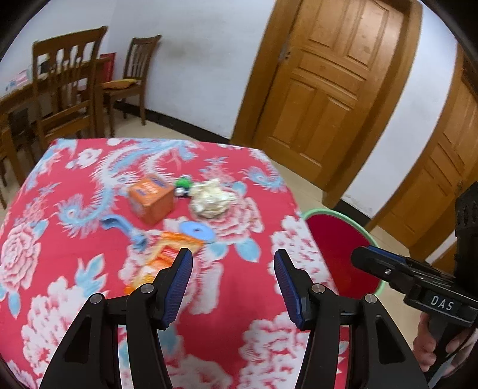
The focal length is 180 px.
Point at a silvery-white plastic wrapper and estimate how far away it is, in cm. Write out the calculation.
Position in the image: (209, 200)
Edges: (193, 184), (223, 212)
Span in the image = sqrt((223 - 193)**2 + (212 - 184)**2) = 41 px
True span ~ 5.6 cm
Distance from the camera = focal length * true span / span in the image = 180 * 5.6 / 41 = 24.6 cm
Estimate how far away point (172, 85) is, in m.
1.324
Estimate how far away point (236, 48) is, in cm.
95.6
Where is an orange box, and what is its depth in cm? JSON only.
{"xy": [151, 197], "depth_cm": 20.7}
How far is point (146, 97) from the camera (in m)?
1.486
